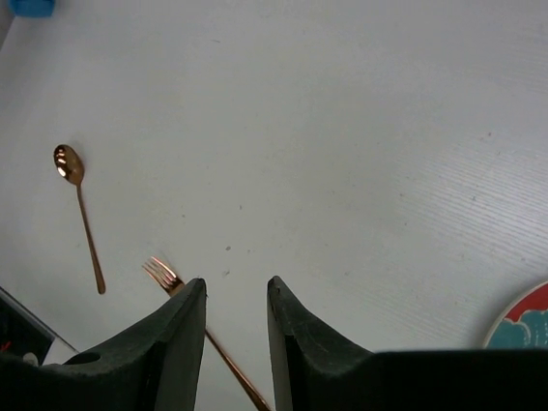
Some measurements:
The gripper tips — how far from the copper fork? Estimated at 0.313 meters.
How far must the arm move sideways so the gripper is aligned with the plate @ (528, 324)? Roughly 0.222 meters to the right.
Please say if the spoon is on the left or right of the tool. It's left for the spoon.
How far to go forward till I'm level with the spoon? The spoon: 0.309 meters.
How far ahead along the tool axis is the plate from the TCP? 0.053 meters ahead.
